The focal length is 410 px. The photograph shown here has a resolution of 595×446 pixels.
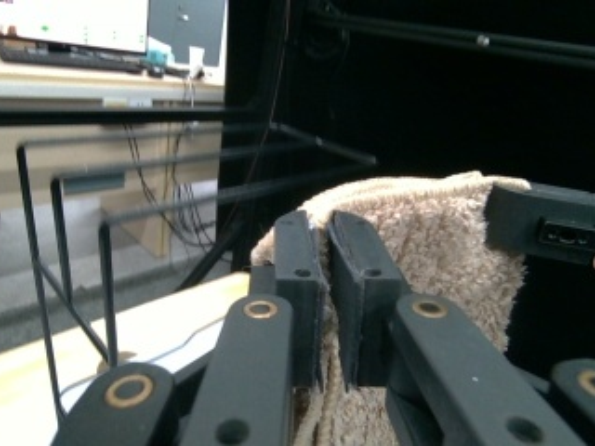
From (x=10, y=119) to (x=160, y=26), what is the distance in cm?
385.4

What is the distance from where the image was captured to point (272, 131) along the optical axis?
4.462 ft

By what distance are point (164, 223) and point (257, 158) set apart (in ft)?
1.892

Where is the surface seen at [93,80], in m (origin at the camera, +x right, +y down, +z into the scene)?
(-0.648, -0.452, 1.245)

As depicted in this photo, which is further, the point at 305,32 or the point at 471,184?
the point at 305,32

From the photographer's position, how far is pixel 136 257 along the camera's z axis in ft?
5.524

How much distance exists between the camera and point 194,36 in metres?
4.422

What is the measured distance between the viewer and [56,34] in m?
1.387

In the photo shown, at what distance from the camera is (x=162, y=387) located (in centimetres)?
5.7

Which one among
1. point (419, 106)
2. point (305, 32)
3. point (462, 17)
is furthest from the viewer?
point (305, 32)

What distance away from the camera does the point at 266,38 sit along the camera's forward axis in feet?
4.163

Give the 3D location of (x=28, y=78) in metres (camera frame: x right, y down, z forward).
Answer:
(-0.766, -0.411, 1.104)

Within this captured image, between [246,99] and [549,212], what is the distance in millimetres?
1289

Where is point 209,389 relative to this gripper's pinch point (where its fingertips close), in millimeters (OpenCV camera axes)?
(-16, 14, -61)

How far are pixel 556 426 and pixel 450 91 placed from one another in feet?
3.865

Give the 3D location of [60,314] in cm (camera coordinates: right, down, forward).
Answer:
(-78.6, 30.5, 129.1)

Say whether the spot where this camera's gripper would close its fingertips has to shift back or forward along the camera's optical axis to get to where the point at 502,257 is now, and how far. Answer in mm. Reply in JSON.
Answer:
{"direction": "forward", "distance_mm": 65}

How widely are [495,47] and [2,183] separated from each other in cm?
140.5

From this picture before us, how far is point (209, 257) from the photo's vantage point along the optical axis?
1497 millimetres

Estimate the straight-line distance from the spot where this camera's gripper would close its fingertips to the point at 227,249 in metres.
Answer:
1.436

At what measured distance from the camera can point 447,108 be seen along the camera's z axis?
111.3 centimetres

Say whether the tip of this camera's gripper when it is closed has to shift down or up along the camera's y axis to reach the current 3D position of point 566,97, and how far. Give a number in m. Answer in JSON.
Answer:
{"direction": "up", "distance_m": 0.285}

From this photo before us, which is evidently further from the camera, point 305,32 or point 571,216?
point 305,32

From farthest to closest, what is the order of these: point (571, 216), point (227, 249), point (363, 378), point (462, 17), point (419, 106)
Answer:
point (227, 249) → point (419, 106) → point (462, 17) → point (571, 216) → point (363, 378)

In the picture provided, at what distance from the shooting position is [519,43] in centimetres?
91.3
